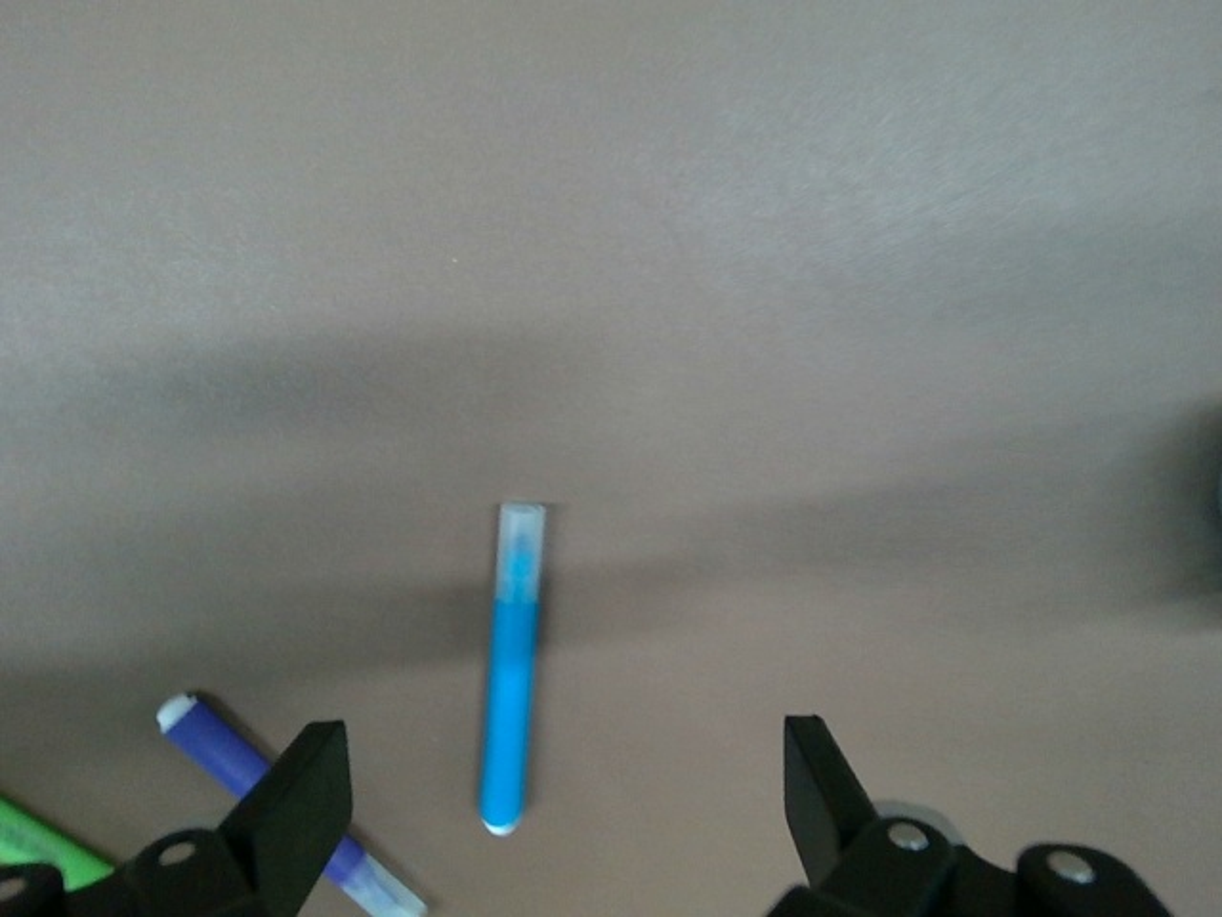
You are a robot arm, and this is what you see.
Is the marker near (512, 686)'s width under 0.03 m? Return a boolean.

True

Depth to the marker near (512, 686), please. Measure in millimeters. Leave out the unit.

274

